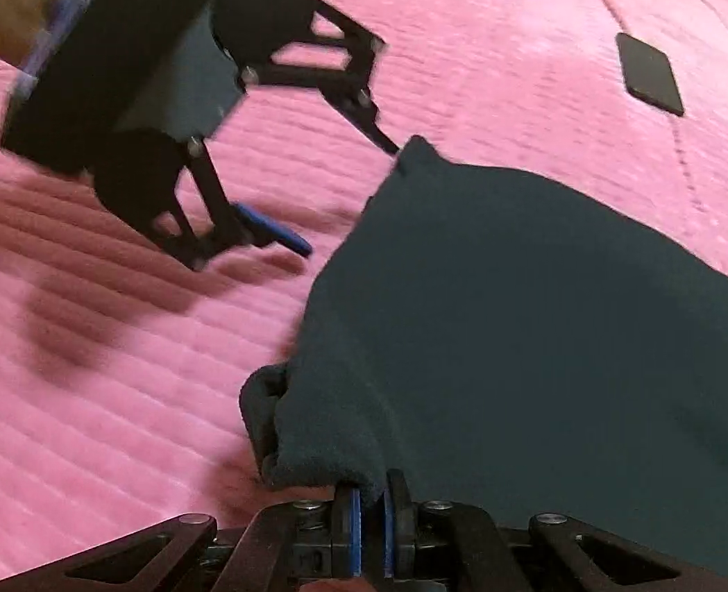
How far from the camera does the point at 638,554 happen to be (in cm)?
7.2

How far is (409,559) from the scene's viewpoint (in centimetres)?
8.8

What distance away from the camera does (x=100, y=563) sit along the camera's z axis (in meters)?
0.070

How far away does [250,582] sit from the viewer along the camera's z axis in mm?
67

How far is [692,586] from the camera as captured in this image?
2.30 inches

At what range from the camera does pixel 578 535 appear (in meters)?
0.080

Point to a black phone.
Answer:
(648, 73)

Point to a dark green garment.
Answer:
(567, 322)

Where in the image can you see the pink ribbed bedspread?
(95,405)
